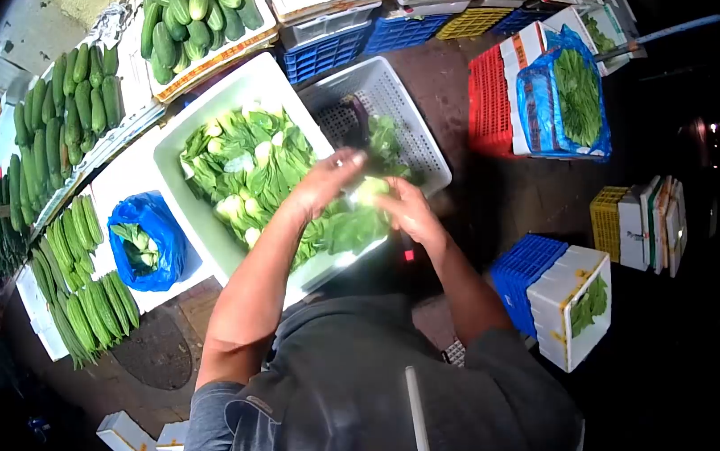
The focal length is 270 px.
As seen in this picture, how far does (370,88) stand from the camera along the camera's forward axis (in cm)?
117.5

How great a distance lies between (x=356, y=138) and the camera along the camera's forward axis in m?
1.276

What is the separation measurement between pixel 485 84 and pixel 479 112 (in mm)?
171

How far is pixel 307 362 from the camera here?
1.017 ft

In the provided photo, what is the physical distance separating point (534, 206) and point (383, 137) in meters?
1.124

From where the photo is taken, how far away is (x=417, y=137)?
1109mm

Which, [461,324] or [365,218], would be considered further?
[365,218]

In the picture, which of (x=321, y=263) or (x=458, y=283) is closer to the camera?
(x=458, y=283)

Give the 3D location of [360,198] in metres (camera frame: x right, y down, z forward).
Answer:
(0.001, -0.047, 0.474)

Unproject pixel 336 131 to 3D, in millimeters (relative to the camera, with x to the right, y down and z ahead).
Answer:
(-116, -452, 1266)

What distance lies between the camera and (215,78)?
0.745 meters

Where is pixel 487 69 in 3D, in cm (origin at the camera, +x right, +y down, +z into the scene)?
(68.9, -84.7, 119.2)

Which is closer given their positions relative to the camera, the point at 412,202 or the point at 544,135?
the point at 412,202

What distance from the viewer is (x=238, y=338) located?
31.9 centimetres

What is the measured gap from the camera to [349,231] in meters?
0.479

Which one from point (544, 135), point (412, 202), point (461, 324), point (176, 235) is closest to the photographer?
point (461, 324)

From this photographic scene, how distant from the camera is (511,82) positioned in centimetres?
99.6

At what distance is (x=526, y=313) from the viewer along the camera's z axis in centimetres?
131.1

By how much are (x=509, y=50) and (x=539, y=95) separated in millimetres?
324

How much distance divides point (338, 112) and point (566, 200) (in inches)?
70.05

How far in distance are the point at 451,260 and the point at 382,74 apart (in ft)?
2.817

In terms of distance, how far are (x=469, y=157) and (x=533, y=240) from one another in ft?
2.213

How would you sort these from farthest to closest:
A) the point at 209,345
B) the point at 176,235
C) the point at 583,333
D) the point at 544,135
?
1. the point at 583,333
2. the point at 544,135
3. the point at 176,235
4. the point at 209,345
